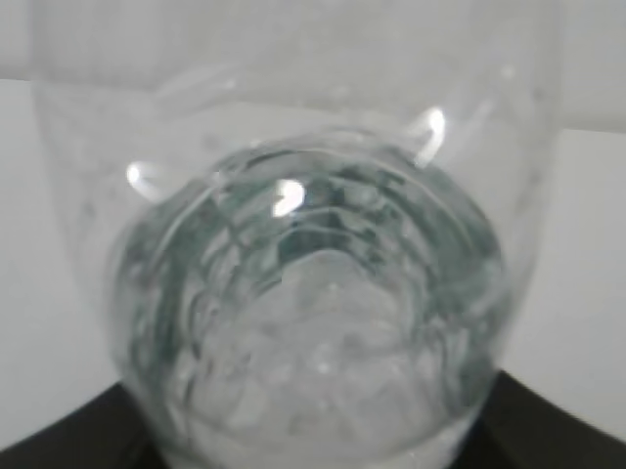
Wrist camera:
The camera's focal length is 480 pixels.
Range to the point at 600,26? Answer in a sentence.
The depth is 33cm.
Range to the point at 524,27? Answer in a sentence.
The depth is 35cm.
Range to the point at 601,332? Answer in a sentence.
The depth is 22cm.
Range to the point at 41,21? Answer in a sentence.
The depth is 43cm.
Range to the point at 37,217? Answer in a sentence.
The depth is 29cm.
